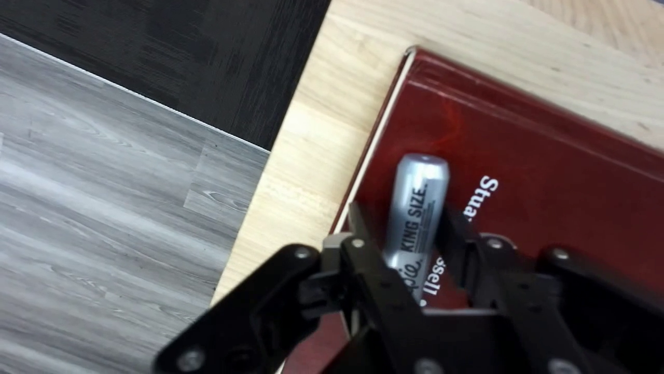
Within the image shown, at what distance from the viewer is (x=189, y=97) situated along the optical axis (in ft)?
3.466

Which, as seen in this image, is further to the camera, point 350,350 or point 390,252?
point 390,252

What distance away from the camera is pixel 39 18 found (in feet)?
3.280

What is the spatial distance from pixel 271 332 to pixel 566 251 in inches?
3.68

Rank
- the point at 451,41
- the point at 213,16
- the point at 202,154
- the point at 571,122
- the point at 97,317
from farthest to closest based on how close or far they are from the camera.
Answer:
1. the point at 97,317
2. the point at 202,154
3. the point at 213,16
4. the point at 451,41
5. the point at 571,122

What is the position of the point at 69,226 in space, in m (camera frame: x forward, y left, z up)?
(1.203, 0.834, -0.122)

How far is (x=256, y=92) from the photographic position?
1047 mm

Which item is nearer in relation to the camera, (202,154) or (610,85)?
(610,85)

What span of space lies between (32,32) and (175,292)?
850 mm

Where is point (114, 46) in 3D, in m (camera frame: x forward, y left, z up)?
(1.017, 0.586, 0.378)

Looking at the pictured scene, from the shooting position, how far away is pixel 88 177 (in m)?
1.145

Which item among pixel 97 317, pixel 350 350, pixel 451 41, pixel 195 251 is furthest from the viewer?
pixel 97 317

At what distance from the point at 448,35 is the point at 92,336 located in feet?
5.229

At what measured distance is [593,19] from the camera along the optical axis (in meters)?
0.177

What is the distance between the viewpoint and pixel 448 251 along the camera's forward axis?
0.492 ft

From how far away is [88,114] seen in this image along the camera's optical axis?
108.1 cm

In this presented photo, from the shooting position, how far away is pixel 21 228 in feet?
3.968

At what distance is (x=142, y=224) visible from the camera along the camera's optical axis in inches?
46.95

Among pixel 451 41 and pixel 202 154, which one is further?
pixel 202 154

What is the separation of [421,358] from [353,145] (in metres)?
0.138

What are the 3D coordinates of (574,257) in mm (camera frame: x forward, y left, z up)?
(118, -74, -21)

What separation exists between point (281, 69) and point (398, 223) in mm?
947

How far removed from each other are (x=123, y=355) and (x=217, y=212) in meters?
0.691
